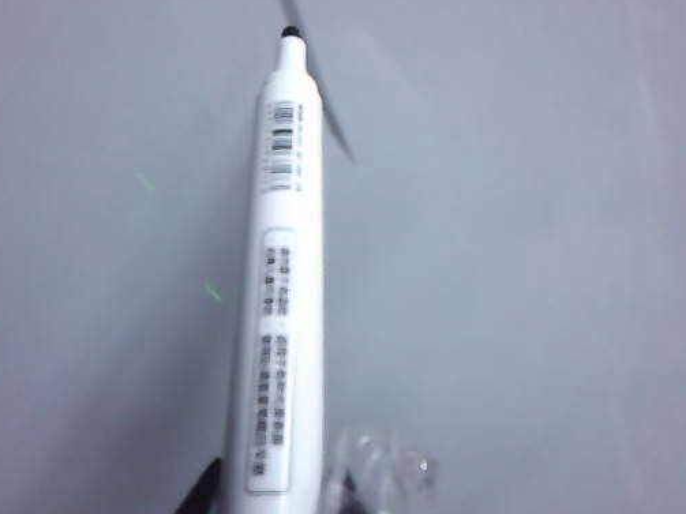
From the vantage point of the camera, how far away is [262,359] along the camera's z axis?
9.6cm

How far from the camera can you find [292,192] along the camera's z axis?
111 millimetres

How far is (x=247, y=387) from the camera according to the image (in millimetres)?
94

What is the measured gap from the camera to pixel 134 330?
0.195 meters

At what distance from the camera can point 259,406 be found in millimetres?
92

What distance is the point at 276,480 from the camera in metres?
0.088

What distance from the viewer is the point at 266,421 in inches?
3.60

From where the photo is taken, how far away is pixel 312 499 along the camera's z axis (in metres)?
0.091

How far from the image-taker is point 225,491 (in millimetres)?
90

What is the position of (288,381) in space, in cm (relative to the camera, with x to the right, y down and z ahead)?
(-0.8, 1.9, 9.5)
